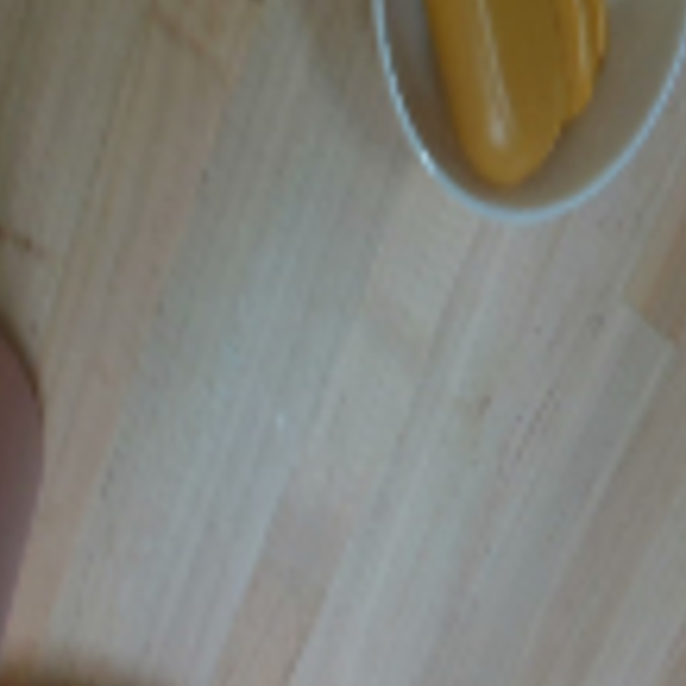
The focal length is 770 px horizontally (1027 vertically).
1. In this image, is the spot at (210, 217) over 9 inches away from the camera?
yes
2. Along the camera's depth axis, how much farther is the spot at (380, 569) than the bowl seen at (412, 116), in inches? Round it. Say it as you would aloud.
three inches
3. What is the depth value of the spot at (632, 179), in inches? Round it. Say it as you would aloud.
twelve inches
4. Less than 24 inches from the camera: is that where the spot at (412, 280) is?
yes
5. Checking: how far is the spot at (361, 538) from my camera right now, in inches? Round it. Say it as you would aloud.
thirteen inches
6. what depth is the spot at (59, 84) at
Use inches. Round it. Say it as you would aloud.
eleven inches
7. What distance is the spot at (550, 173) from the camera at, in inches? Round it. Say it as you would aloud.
eleven inches
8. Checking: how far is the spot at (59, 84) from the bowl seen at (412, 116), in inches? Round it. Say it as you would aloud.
five inches
